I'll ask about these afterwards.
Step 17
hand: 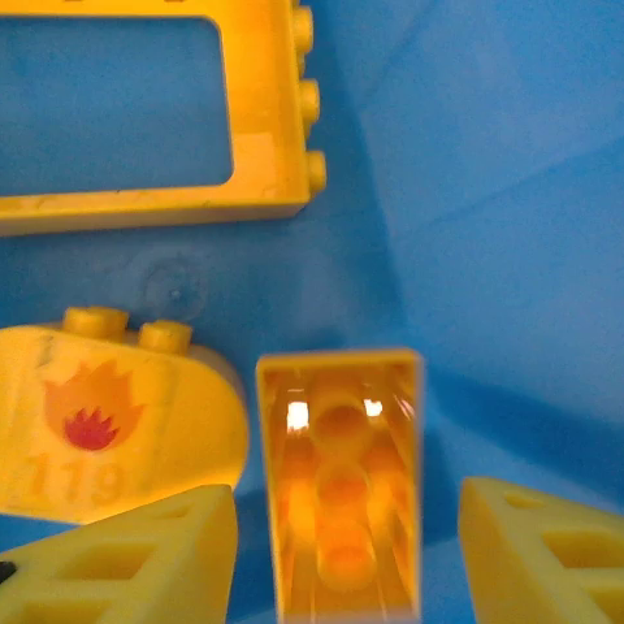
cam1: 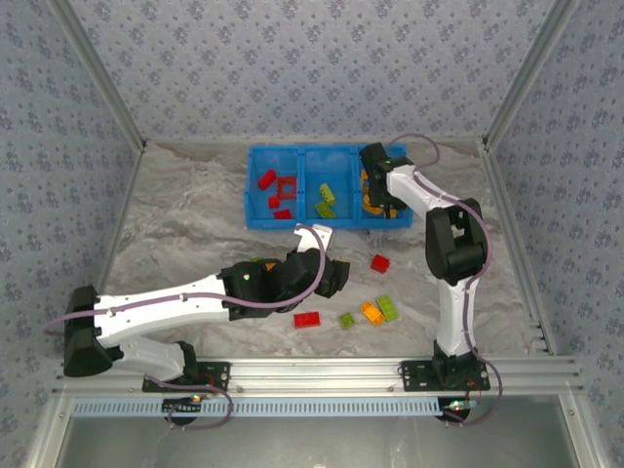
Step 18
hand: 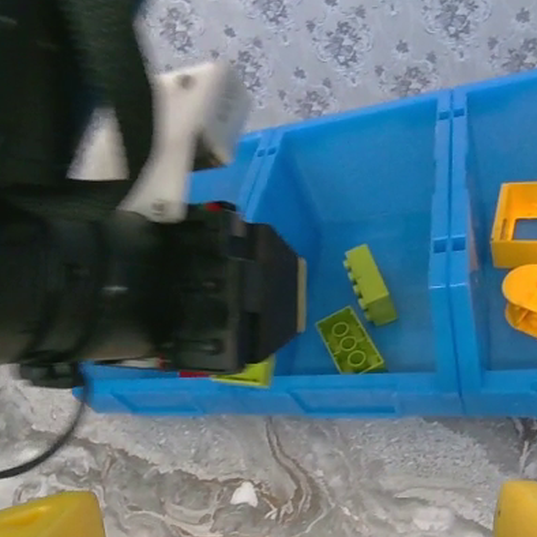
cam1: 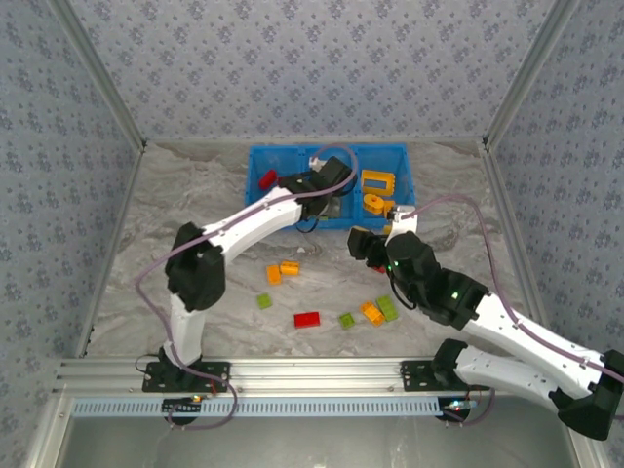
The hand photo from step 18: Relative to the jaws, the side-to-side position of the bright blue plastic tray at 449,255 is 9.0 cm to the right.
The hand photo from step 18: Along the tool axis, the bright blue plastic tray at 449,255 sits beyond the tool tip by 22.0 cm.
